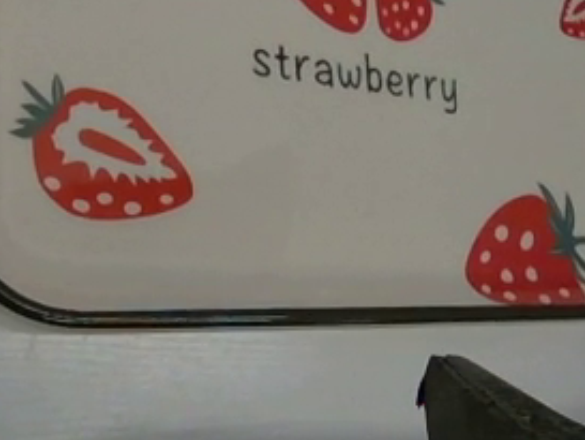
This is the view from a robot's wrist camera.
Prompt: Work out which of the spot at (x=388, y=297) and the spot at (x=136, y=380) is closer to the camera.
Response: The spot at (x=136, y=380).

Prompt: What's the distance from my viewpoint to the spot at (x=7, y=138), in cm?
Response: 27.4 cm.

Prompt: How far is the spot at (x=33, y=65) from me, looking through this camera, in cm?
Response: 28.3 cm.

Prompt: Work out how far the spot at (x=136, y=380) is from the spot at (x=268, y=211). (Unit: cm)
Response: 8.4 cm.

